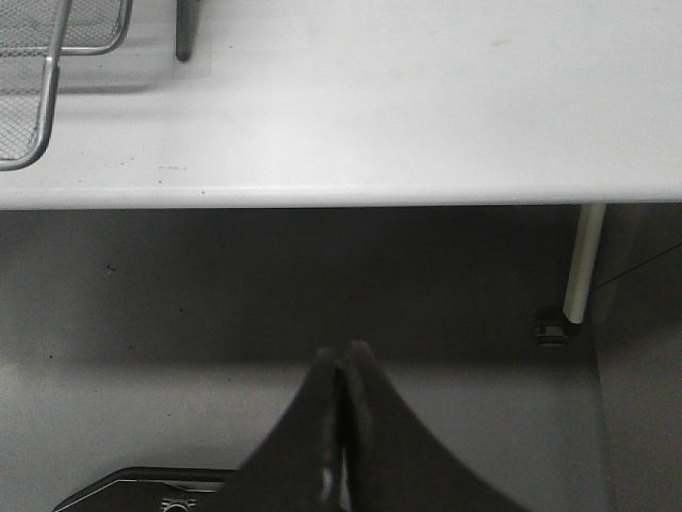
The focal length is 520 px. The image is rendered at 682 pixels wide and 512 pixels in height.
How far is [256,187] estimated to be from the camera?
37.7 cm

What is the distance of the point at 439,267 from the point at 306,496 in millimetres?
1062

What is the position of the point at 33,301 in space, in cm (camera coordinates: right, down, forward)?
(-66.0, 12.5, 115.0)

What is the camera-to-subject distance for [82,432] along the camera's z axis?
1.06 metres

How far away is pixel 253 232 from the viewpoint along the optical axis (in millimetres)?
1148

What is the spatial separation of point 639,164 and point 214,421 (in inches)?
36.06

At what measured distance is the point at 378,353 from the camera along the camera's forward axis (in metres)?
1.06

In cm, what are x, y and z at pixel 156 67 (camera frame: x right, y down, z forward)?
(-14.0, -13.6, 40.9)

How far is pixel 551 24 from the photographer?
1.337 ft

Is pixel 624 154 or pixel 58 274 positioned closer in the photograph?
pixel 624 154

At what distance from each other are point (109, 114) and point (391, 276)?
778 mm

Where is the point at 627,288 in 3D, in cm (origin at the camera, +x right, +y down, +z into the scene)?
(43.7, 6.7, 79.8)

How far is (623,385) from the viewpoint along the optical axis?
2.756 feet

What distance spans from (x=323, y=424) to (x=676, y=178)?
0.38 meters

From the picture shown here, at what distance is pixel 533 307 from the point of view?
106.0 centimetres

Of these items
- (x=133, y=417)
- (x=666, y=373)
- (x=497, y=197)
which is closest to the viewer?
(x=497, y=197)

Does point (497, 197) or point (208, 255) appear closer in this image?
point (497, 197)

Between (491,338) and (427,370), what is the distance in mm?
143

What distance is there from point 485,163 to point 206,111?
0.21 metres

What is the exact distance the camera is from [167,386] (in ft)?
3.53

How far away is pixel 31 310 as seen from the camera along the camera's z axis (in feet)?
3.75

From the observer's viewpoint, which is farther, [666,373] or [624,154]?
[666,373]

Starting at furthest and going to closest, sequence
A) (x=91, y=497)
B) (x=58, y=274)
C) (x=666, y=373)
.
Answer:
(x=58, y=274)
(x=91, y=497)
(x=666, y=373)
